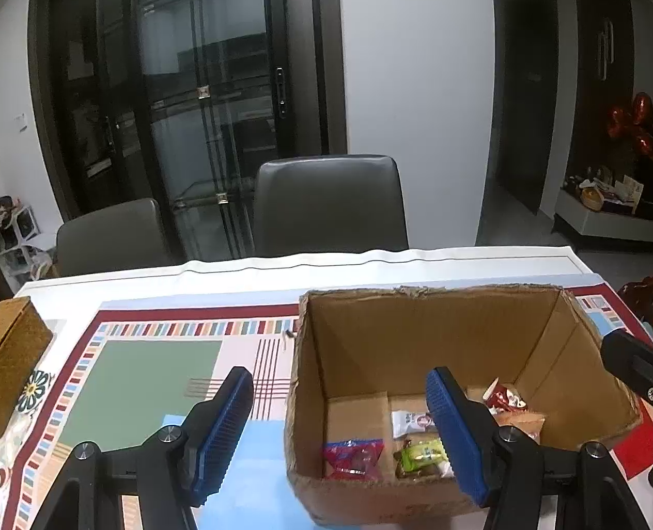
depth of the surface at (x=150, y=94)
Measure in meters. Just the number.
1.128

Find the difference in distance from the camera, the surface at (x=328, y=90) versus the surface at (x=338, y=416). Measure in meters. Just the number.
0.759

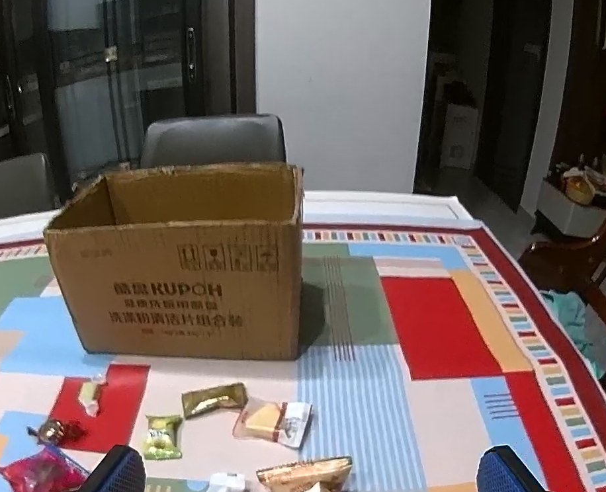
depth of the surface at (x=266, y=350)
Measure in meters. Just the number.
0.376

Find the difference in distance from the camera, the surface at (x=76, y=129) versus the surface at (x=415, y=284). Measure in meters. Just the number.
1.024

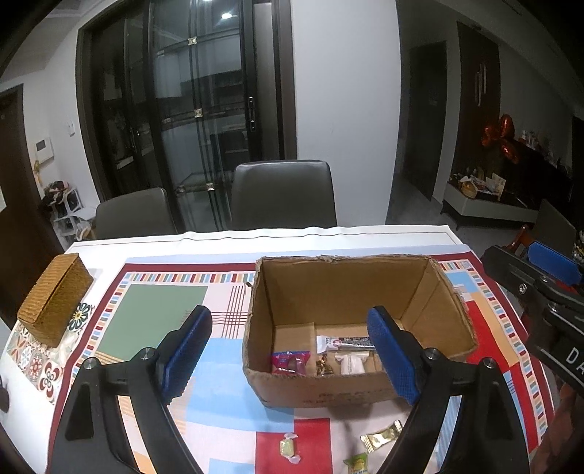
depth of the surface at (x=106, y=167)
Measure in meters. Just the number.
1.276

Find the difference in distance from the camera, the surface at (x=481, y=252) versus the surface at (x=242, y=356). Measure in meters. Just the number.
1.394

